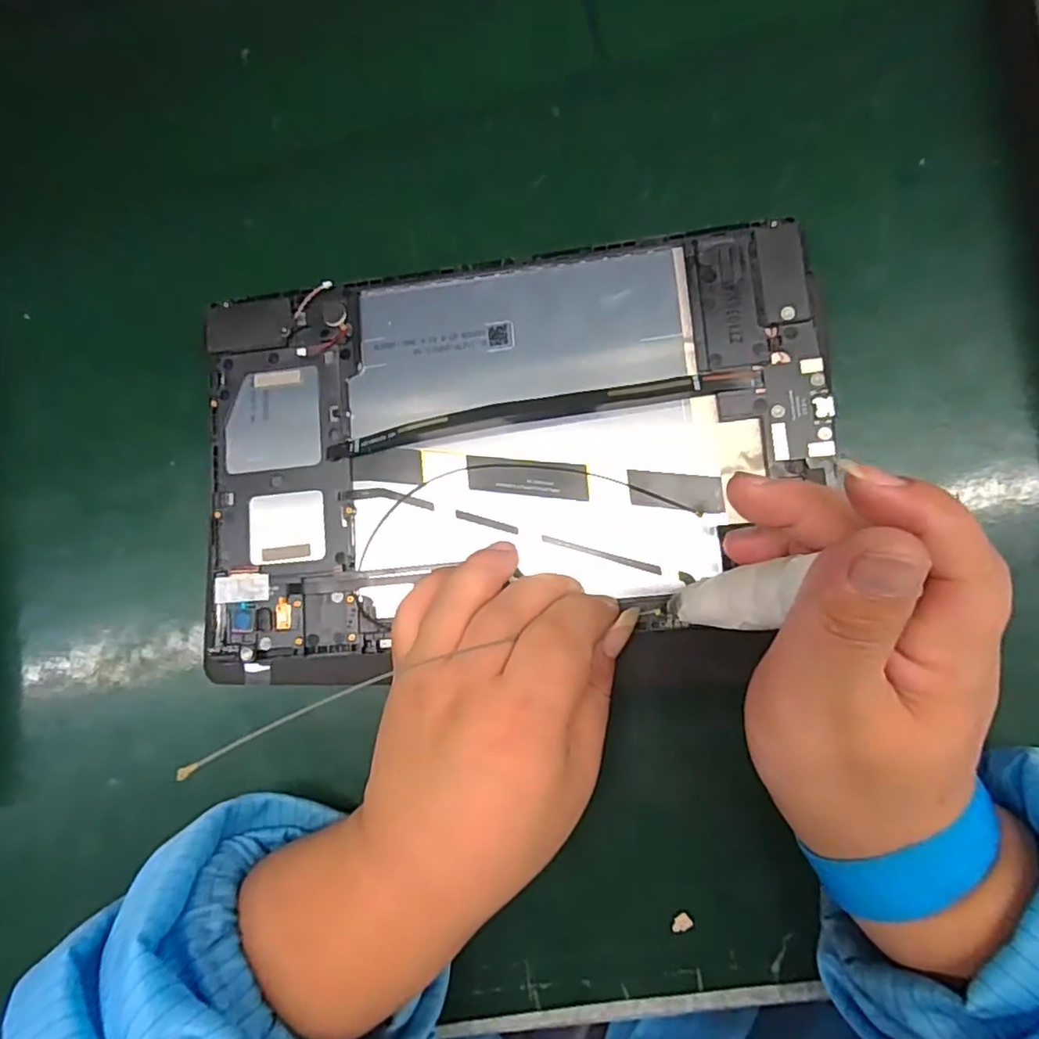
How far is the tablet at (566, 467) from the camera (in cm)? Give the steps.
Edges: (210, 496), (834, 395)
Physical size: about 24.3 cm
Apparent size = sqrt((834 - 210)^2 + (496 - 395)^2) = 632 px
Focal length: about 620 px
Distance from the camera = focal length * physical size / apparent size = 620 * 24.3 / 632 = 23.8 cm
